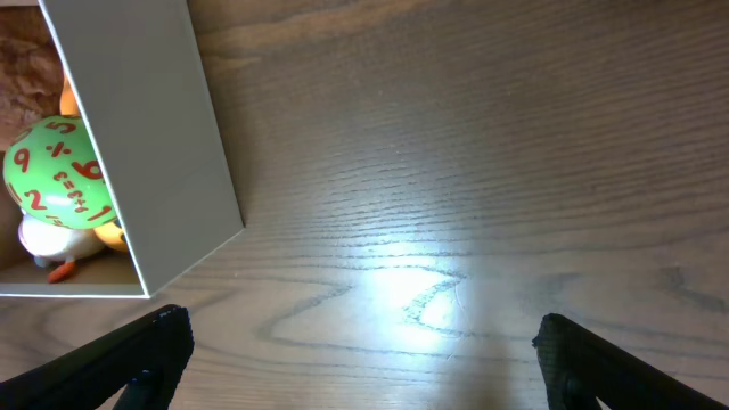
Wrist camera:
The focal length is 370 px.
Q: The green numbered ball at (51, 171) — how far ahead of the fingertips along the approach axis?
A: Looks like 115mm.
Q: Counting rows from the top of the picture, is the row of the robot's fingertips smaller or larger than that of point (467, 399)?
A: The row number is smaller for the robot's fingertips.
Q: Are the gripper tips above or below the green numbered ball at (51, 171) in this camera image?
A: In the camera image, the gripper tips are below the green numbered ball at (51, 171).
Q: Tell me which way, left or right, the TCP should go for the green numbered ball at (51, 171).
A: Left.
